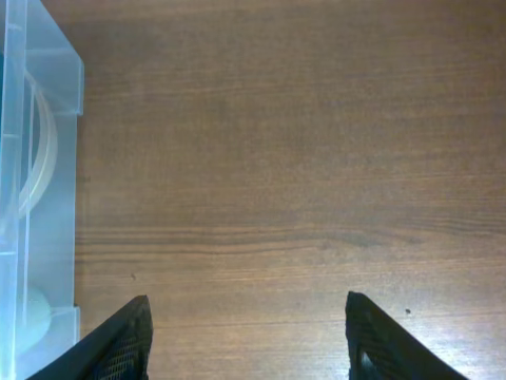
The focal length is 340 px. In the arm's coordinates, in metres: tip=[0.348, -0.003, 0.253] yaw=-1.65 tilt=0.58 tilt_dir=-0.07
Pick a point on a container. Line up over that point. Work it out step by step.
Container: at (3, 265)
Spot straight below the gripper: (243, 260)
Error right in the image ~ -0.158 m
Error up in the image ~ 0.004 m
Image right, in the arm's axes = (cos(yaw), sin(yaw)) = (cos(-1.65), sin(-1.65)) = (-0.079, -0.997)
Image up, in the arm's axes = (-sin(yaw), cos(yaw)) = (0.997, -0.079)
Move = error right * image right + error up * image up = -0.158 * (-0.079, -0.997) + 0.004 * (0.997, -0.079) = (0.016, 0.157) m
New position = tip + move = (0.348, -0.003) + (0.016, 0.157) = (0.364, 0.154) m
Distance to move = sqrt(0.016**2 + 0.157**2) = 0.158 m
Lined up before moving (within 0.02 m)? 0.158 >= 0.02, so no
